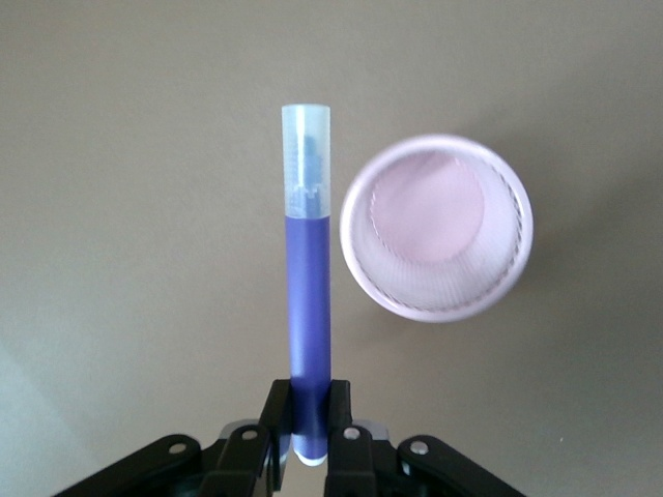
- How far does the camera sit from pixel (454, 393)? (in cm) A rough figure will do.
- 31 centimetres.
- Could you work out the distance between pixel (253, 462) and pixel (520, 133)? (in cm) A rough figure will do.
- 25 centimetres.
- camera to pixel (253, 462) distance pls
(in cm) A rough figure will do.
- 10 centimetres.
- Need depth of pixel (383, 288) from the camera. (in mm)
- 218 millimetres.
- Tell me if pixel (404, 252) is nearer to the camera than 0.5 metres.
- Yes.
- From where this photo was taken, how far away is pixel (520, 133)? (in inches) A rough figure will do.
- 10 inches.
